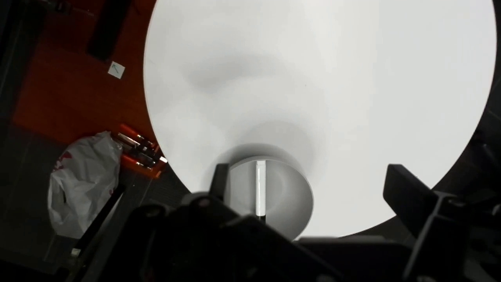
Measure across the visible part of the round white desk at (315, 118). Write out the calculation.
Physical size ≈ 59.8 cm
Edge pixels: (150, 118), (480, 118)
Size in the image = 480 - 150 = 330 px
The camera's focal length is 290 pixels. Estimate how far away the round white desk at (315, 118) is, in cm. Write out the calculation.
Depth = focal length × physical size / size in the image = 290 × 59.8 / 330 = 52.6 cm
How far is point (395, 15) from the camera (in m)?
0.46
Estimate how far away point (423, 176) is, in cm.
56.7
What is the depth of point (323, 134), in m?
0.51
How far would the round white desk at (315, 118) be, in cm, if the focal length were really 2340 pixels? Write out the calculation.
Depth = focal length × physical size / size in the image = 2340 × 59.8 / 330 = 424.0 cm
